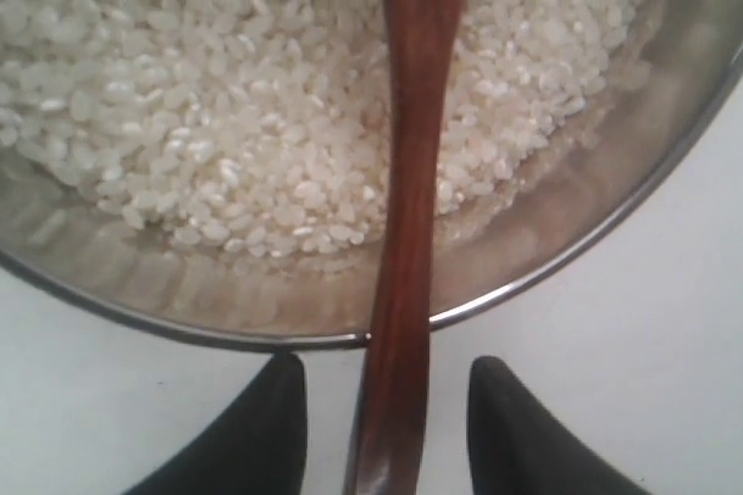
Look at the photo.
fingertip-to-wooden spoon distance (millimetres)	7
